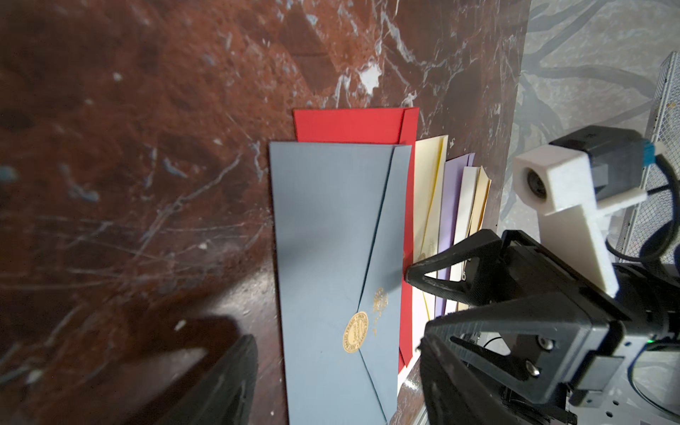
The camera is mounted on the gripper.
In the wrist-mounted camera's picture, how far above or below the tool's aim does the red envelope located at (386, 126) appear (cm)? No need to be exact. up by 6
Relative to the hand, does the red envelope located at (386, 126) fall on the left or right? right
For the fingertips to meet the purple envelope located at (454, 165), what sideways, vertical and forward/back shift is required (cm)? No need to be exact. right by 13, up by 1, forward by 20
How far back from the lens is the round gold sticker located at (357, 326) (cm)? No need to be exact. 16
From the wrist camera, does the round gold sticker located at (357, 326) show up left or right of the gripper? right
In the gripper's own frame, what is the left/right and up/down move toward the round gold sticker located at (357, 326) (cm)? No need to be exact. right by 1, down by 5
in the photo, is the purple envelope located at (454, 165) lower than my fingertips no
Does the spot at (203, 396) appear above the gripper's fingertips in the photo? no
